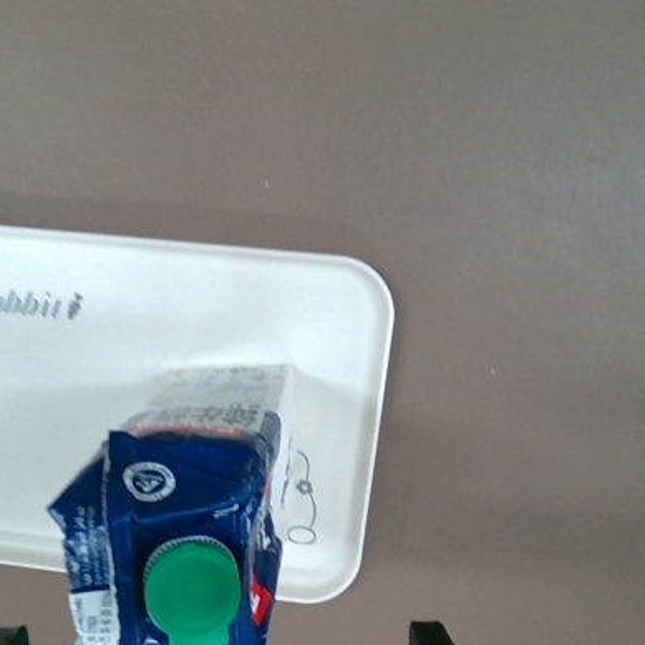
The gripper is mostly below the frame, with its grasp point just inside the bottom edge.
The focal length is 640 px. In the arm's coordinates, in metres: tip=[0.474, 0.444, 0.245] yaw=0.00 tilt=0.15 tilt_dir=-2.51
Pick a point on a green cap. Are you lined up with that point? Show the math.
Green cap: at (189, 572)
Where the gripper would land: (247, 547)
Gap right in the picture ≈ -0.016 m
Gap up in the picture ≈ -0.003 m
Picture right, in the arm's axes = (cos(yaw), sin(yaw)) = (cos(0.00), sin(0.00)) = (1.000, 0.000)
Picture up, in the arm's axes = (-sin(yaw), cos(yaw)) = (0.000, 1.000)
Move = gap right · picture right + gap up · picture up = -0.016 · (1.000, 0.000) + (-0.003) · (0.000, 1.000) = (-0.016, -0.003) m
Target = tip + move = (0.474, 0.444) + (-0.016, -0.003) = (0.458, 0.441) m
Length of the move = √((-0.016)² + (-0.003)²) = 0.016 m
Lined up (within 0.02 m)? 0.016 < 0.02, so yes
